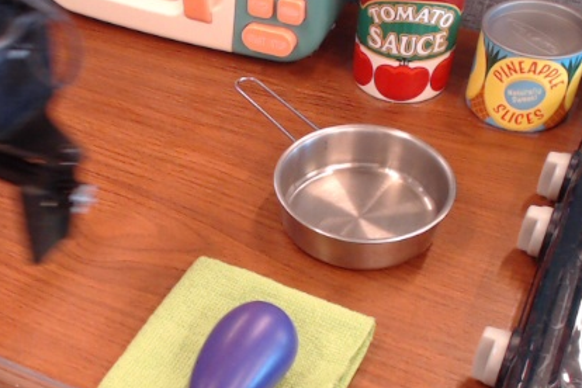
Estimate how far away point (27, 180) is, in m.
0.37
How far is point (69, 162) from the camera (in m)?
0.35
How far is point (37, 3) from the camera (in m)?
0.36
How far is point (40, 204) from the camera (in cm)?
36.7
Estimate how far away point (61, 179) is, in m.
0.37
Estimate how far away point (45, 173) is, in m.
0.37
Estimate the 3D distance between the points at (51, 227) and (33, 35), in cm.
8.2
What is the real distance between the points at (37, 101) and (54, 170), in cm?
3.6
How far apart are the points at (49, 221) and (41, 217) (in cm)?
0.4
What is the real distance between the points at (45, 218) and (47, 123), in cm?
4.2
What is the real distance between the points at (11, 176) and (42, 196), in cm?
2.7
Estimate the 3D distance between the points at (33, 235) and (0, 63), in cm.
7.9
